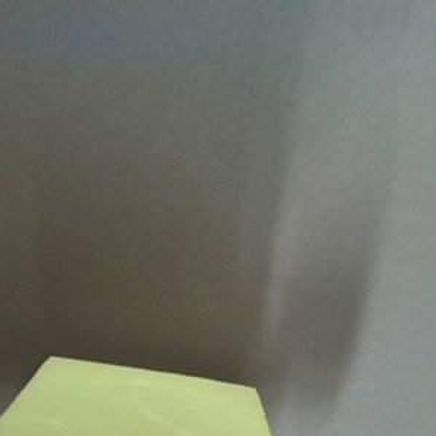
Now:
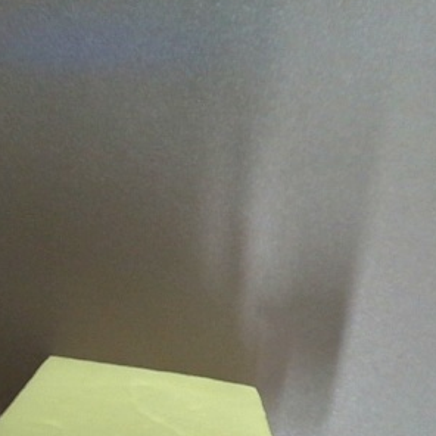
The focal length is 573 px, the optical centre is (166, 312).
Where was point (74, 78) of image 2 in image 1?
[108, 171]
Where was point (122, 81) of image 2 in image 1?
[150, 174]
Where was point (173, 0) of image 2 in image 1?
[195, 108]
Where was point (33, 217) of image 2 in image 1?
[68, 286]
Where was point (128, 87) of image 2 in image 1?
[155, 179]
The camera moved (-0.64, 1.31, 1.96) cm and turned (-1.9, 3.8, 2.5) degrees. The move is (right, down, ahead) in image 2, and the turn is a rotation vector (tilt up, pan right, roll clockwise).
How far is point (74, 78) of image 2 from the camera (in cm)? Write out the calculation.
In image 1: (108, 171)
Lens distortion: small
With the camera's turn undone = (108, 171) rotated by (1.9, -3.8, -2.5) degrees = (62, 153)
Disparity in y = 153 − 78 = 75 px
Pixels from centre = 153 − 312 = -159 px
Depth = (focal length × move down − pixels from centre × move ahead) ÷ disparity = (573 × 1.31 − (-159) × 1.96) ÷ 75 = (750.63 − (-311.64)) ÷ 75 = 1062.27 ÷ 75 = 14.2 cm
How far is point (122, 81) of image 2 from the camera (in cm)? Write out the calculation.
In image 1: (150, 174)
Lens distortion: small
With the camera's turn undone = (150, 174) rotated by (1.9, -3.8, -2.5) degrees = (105, 155)
Disparity in y = 155 − 81 = 74 px
Pixels from centre = 155 − 312 = -157 px
Depth = (focal length × move down − pixels from centre × move ahead) ÷ disparity = (573 × 1.31 − (-157) × 1.96) ÷ 74 = (750.63 − (-307.72)) ÷ 74 = 1058.35 ÷ 74 = 14.3 cm
